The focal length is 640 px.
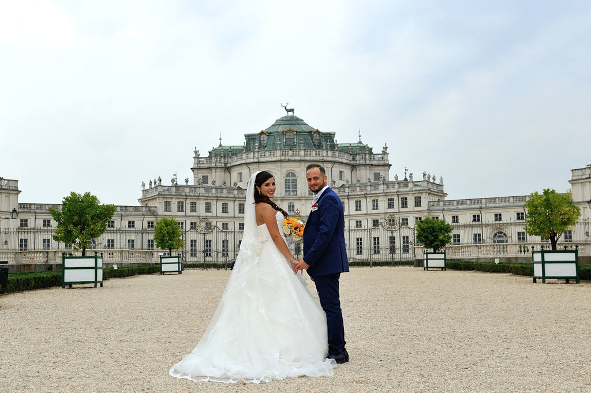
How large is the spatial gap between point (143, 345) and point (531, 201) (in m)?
34.3

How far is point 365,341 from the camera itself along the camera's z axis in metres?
9.10

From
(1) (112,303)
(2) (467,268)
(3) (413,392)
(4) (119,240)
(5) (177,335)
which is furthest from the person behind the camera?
(4) (119,240)

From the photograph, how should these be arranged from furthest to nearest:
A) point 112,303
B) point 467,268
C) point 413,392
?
point 467,268 > point 112,303 > point 413,392

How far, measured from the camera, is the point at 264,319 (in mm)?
7441

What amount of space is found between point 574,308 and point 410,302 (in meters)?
3.72

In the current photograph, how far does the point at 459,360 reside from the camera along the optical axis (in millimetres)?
7562

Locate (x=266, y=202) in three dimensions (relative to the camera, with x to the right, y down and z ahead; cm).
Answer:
(-36, 8, 788)

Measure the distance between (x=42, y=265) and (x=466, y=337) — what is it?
27853mm

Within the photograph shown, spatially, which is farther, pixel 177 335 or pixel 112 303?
pixel 112 303

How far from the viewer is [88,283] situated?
73.0 ft

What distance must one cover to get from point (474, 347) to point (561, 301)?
7219 mm

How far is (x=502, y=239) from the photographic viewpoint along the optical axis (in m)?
67.9

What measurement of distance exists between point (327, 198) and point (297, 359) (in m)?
1.90

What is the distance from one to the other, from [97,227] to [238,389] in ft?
131

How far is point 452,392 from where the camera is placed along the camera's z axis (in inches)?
236

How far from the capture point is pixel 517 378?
6.56 m

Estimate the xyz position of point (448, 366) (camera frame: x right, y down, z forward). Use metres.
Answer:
(1.72, 1.92, 7.21)

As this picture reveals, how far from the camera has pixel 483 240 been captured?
68.0 meters

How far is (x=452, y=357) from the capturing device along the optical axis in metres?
7.75

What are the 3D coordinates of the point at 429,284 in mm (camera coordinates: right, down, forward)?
(4790, 3132, 22797)

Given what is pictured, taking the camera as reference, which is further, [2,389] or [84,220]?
[84,220]

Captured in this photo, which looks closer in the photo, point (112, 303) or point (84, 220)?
point (112, 303)
